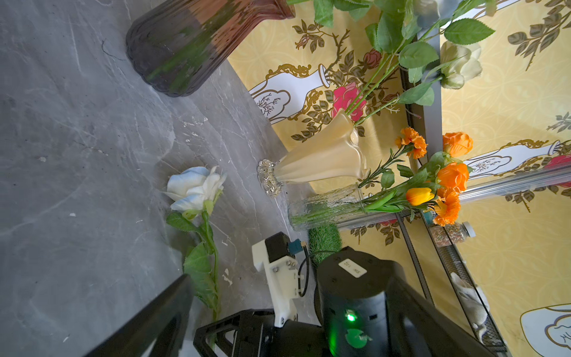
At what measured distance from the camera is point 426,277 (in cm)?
70.7

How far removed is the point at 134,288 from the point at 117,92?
8.32 inches

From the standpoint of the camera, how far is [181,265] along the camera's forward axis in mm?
248

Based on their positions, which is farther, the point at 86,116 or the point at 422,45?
the point at 422,45

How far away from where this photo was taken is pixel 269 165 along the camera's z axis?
49.4 centimetres

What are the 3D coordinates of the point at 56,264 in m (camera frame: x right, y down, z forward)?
(-0.185, 0.069, 0.160)

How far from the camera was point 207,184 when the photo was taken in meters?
0.249

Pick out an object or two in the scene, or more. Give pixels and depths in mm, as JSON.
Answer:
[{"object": "bloom", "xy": [194, 188], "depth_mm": 239}]

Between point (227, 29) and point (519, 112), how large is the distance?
33.09 inches

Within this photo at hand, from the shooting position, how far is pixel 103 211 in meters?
0.196

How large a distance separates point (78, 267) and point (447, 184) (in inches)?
23.51

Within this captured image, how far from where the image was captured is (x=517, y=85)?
1.779 ft

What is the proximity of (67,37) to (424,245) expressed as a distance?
1019 millimetres

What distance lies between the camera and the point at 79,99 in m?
0.206

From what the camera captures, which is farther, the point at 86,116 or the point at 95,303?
the point at 86,116

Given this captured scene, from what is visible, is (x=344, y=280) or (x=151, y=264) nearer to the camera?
(x=344, y=280)

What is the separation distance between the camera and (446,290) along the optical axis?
2.162ft

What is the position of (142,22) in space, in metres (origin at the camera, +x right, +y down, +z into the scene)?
(-0.183, -0.178, 0.251)
